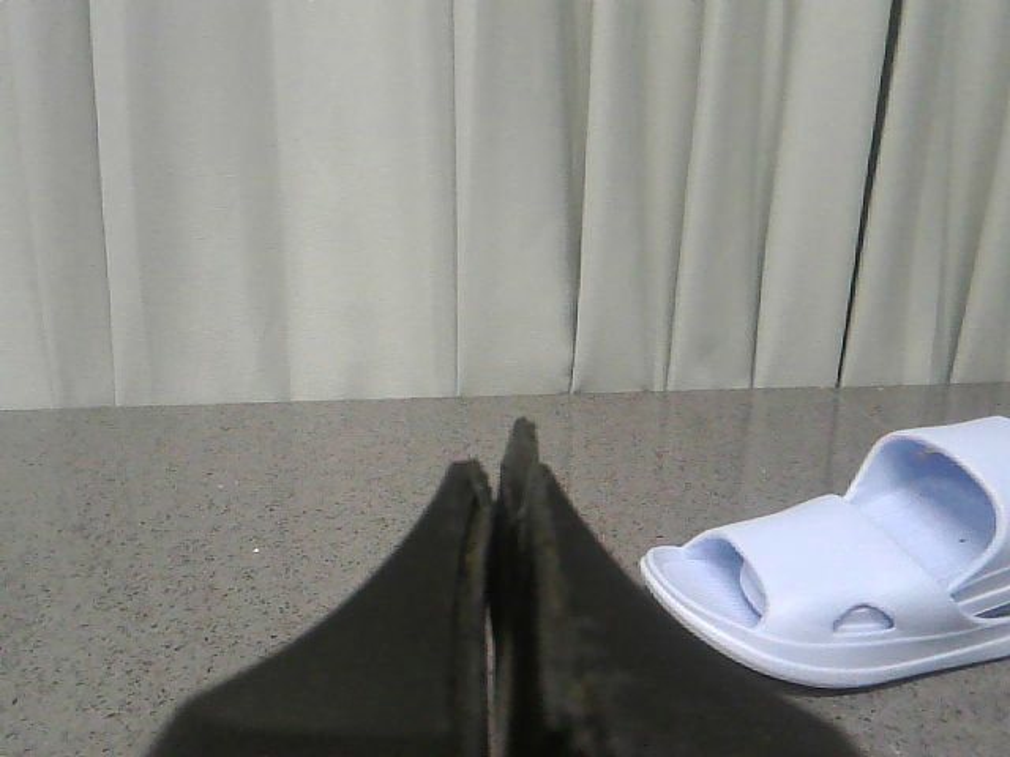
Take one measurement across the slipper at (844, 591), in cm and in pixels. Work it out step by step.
True span ≈ 10.1 cm
Endpoints: (825, 495), (864, 685)
Span in the image = √((864 - 825)² + (685 - 495)²) = 194 px
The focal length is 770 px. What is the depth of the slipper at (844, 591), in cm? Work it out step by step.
Depth = focal length · true span / span in the image = 770 · 10.1 / 194 = 40.1 cm
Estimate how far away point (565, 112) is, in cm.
71.5
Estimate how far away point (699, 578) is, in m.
0.42
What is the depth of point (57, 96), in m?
0.64
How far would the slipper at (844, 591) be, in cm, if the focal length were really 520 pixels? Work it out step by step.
Depth = focal length · true span / span in the image = 520 · 10.1 / 194 = 27.1 cm
